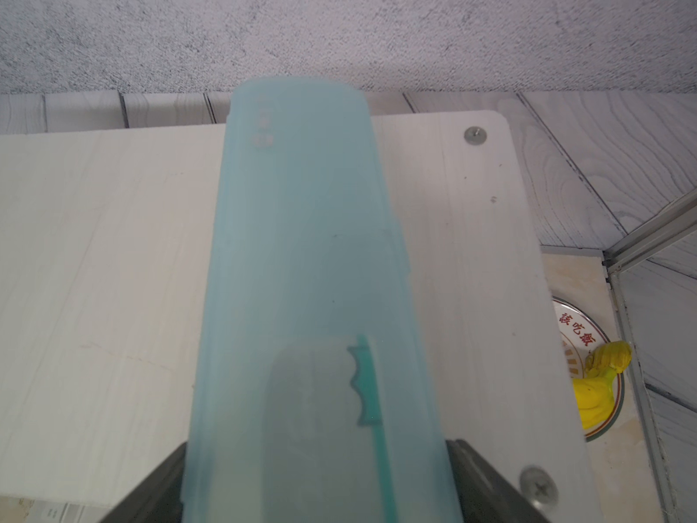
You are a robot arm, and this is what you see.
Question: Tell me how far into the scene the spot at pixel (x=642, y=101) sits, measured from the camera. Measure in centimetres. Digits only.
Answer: 34.9

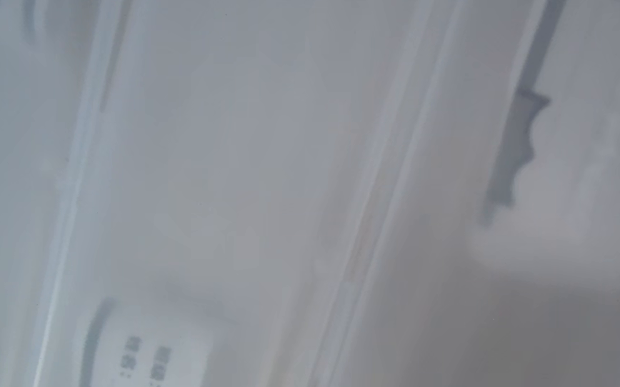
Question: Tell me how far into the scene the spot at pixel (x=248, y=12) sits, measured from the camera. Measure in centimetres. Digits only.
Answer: 15.0

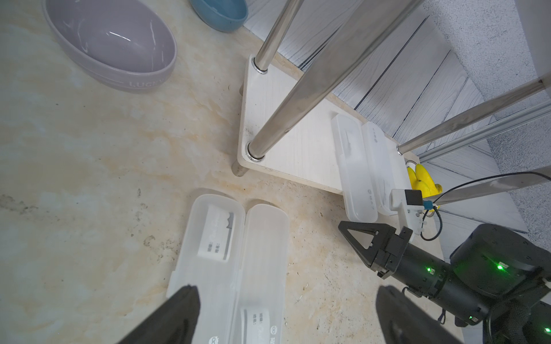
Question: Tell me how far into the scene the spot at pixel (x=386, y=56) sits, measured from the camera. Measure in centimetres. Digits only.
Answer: 52.6

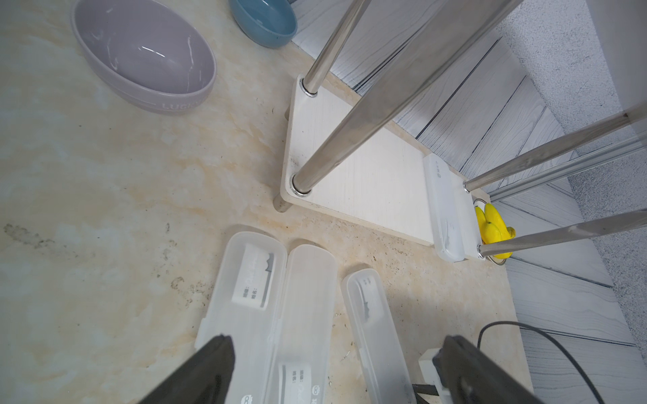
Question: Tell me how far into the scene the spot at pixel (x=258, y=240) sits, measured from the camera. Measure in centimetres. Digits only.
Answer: 28.3

